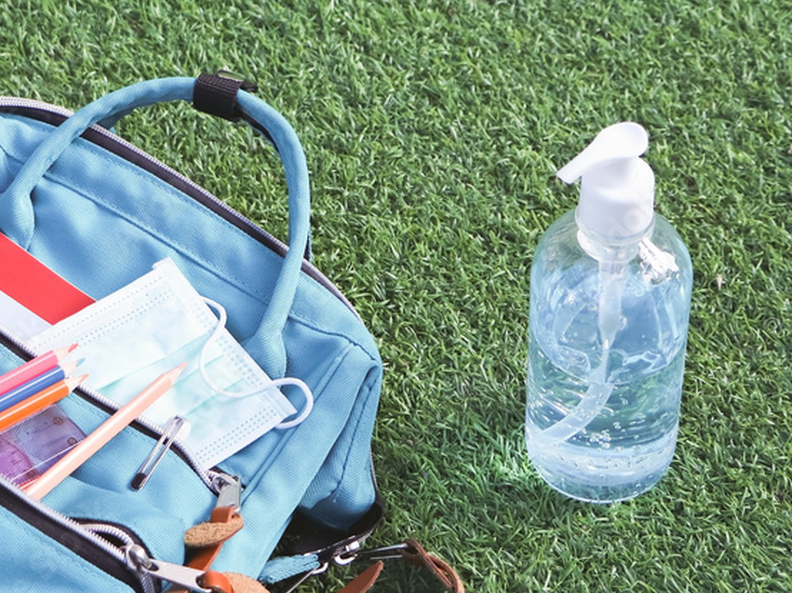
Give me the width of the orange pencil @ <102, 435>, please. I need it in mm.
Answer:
8
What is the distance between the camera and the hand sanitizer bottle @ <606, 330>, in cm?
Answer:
102.3
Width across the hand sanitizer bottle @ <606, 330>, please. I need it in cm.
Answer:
7.5
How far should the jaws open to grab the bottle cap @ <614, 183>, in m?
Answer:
0.042
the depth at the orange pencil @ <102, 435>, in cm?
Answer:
93.9
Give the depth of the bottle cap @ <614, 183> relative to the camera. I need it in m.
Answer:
0.896
